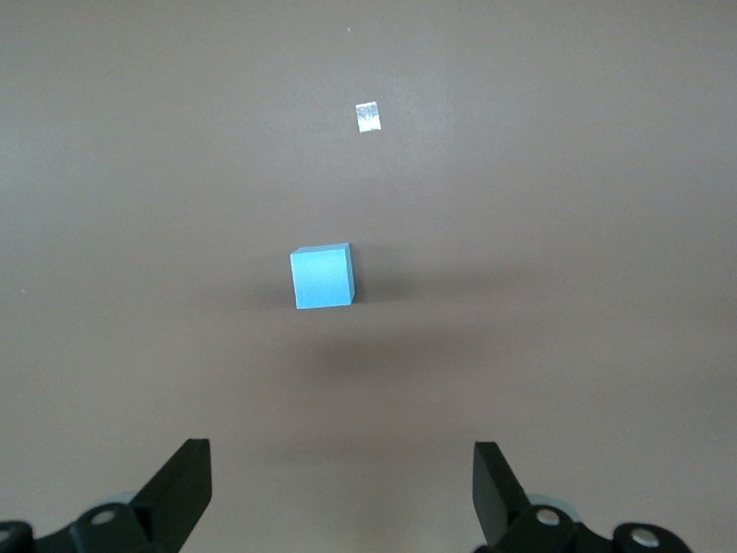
Question: Where does the blue block at [320, 267] lie vertically with respect to the gripper's line of approach, according to the wrist camera (metres)?
Answer: Up by 0.05 m.

Question: How far must you still advance to be level with the blue block at [320, 267] (metres)?
Answer: Around 0.33 m.

Question: Say whether the arm needs to shift left or right to align with the blue block at [320, 267].
Answer: Left.

